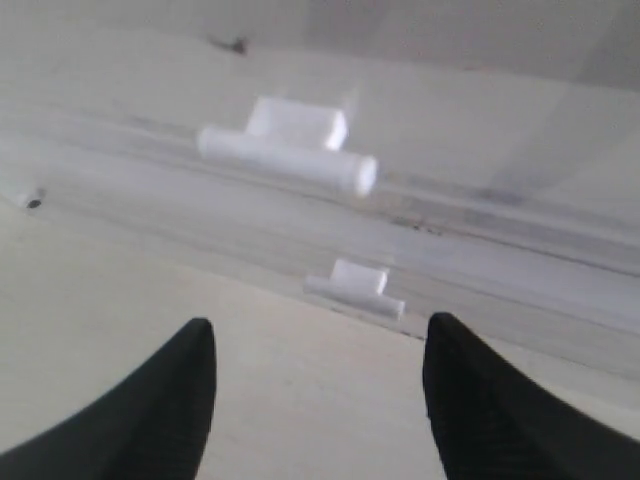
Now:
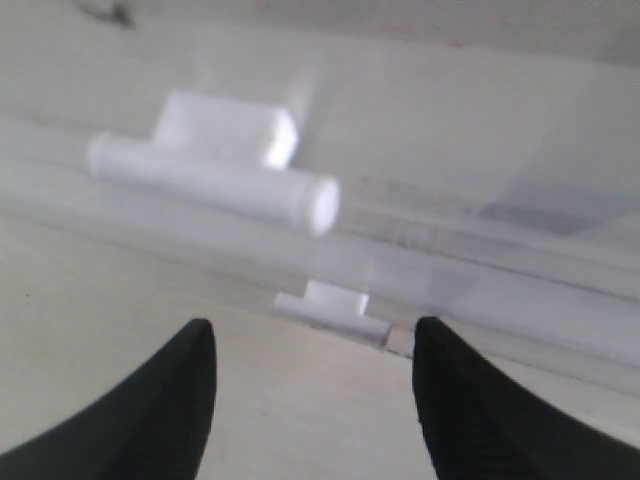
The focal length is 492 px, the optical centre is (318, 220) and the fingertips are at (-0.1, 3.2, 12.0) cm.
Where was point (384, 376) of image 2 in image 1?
[397, 354]
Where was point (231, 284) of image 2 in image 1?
[266, 271]
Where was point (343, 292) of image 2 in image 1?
[366, 271]
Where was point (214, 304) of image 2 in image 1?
[251, 288]
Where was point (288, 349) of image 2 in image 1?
[312, 328]
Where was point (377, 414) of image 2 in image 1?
[389, 387]
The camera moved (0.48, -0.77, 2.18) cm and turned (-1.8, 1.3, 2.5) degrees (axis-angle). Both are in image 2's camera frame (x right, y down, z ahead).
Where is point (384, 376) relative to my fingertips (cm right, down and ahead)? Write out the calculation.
Same point in image 1: (397, 354)
Lens distortion: small
Corrected for the turn = (397, 354) rotated by (1.8, -1.3, -2.5) degrees = (390, 334)
Disparity in y = 334 - 376 = -42 px
Pixels from centre = 334 - 220 = 114 px
Depth = (focal length · move down - pixels from centre · move ahead) / disparity = (492 · (-0.77) - 114 · 2.18) / (-42) = (-378.84 - 248.52) / (-42) = -627.36 / (-42) = 14.9 cm
Right of the camera = (x - centre x) · depth / focal length = (384 - 318) · 14.9 / 492 = 2.0 cm
Down from the camera = (y - centre y) · depth / focal length = (376 - 220) · 14.9 / 492 = 4.7 cm
Offset = (right, down, depth) - fingertips = (2.0, 4.7, 14.9) - (-0.1, 3.2, 12.0) = (2.1, 1.5, 2.9) cm
If I closed now, would that point be between the fingertips? no
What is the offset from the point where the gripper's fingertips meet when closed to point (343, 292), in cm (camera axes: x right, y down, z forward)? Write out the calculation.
Same point in image 1: (366, 271)
Lens distortion: small
Corrected for the turn = (366, 271) rotated by (1.8, -1.3, -2.5) degrees = (356, 253)
Disparity in y = 253 - 292 = -39 px
Pixels from centre = 253 - 220 = 33 px
Depth = (focal length · move down - pixels from centre · move ahead) / disparity = (492 · (-0.77) - 33 · 2.18) / (-39) = (-378.84 - 71.94) / (-39) = -450.78 / (-39) = 11.6 cm
Right of the camera = (x - centre x) · depth / focal length = (343 - 318) · 11.6 / 492 = 0.6 cm
Down from the camera = (y - centre y) · depth / focal length = (292 - 220) · 11.6 / 492 = 1.7 cm
Offset = (right, down, depth) - fingertips = (0.6, 1.7, 11.6) - (-0.1, 3.2, 12.0) = (0.7, -1.5, -0.4) cm
If I closed now, would that point be between the fingertips? maybe
